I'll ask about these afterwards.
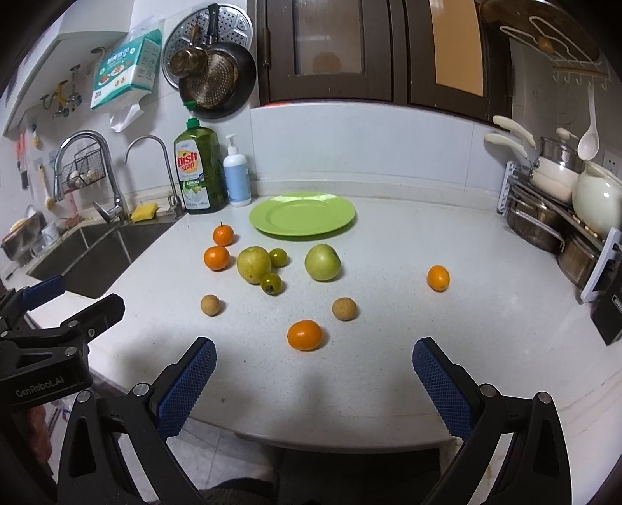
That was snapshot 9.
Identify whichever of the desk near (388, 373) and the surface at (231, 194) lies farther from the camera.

The surface at (231, 194)

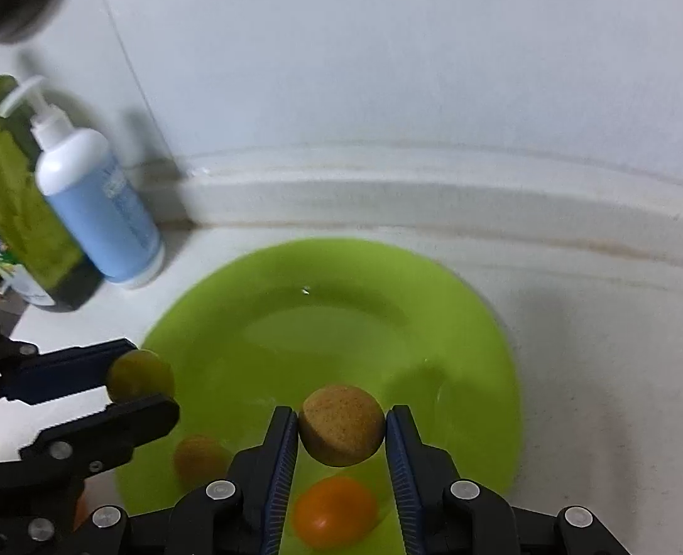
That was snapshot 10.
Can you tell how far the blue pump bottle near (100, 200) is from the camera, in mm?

Approximately 226 millimetres

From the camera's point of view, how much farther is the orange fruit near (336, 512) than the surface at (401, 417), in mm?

Approximately 25 millimetres

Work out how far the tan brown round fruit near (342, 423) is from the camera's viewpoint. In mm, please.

Approximately 111 millimetres

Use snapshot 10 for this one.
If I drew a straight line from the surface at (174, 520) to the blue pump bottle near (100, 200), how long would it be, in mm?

Approximately 235 millimetres

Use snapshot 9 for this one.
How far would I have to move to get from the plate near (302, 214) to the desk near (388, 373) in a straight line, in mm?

Approximately 383 millimetres

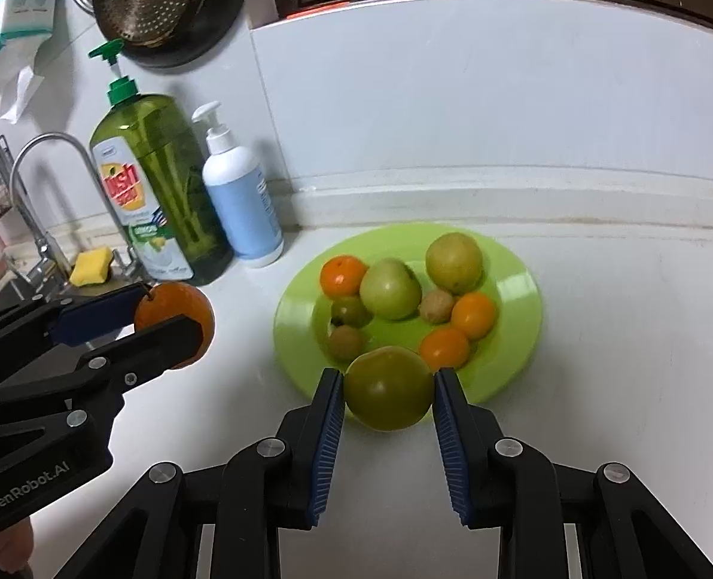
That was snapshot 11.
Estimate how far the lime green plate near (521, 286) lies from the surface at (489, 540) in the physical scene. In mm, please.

Approximately 199 millimetres

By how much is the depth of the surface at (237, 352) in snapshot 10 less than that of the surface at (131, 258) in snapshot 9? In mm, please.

461 millimetres

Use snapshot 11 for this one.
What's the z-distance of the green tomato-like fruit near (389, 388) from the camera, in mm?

Approximately 107 millimetres

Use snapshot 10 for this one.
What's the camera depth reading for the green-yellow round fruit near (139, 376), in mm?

Approximately 127 millimetres

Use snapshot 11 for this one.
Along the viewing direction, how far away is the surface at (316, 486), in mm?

Approximately 72 millimetres

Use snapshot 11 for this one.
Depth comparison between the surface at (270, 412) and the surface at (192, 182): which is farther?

The surface at (192, 182)

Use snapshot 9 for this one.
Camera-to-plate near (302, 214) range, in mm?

Approximately 512 millimetres

